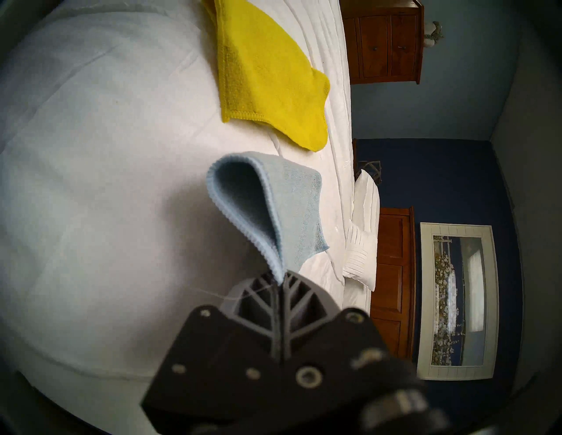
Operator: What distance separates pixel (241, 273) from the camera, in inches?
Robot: Around 6.7 in.
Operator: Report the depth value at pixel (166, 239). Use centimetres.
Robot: 11.4 cm, roughly.
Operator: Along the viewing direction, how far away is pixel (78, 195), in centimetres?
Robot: Maybe 8.2 cm.
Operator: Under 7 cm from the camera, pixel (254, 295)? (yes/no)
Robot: No.
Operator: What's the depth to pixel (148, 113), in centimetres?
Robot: It's about 11.0 cm away.
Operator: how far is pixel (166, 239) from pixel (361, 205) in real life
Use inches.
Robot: That's roughly 59.9 in.
